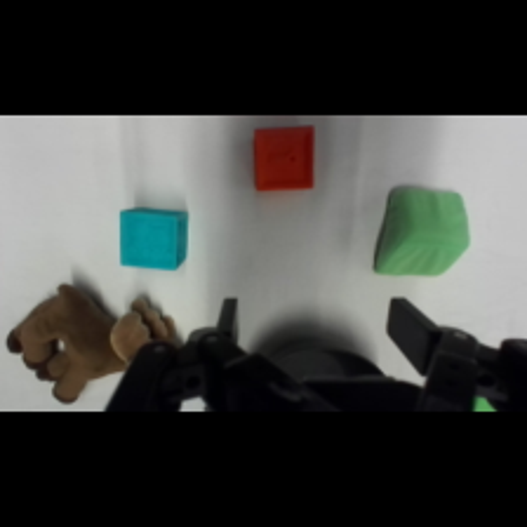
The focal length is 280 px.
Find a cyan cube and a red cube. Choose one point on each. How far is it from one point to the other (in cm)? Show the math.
Cyan cube: pixel (151, 238), depth ≈ 28.5 cm
Red cube: pixel (283, 158), depth ≈ 26.9 cm
Gap in the image plane ≈ 15.0 cm
Depth gap = 28.5 - 26.9 = 1.6 cm
Straight-line distance = sqrt(gap in the image plane^2 + depth gap^2) = sqrt(15.0^2 + 1.6^2) = 15.1 cm
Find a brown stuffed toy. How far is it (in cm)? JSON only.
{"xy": [95, 347], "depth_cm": 31.5}
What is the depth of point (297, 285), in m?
0.353
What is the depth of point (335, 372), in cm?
38.0
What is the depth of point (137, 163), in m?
0.314
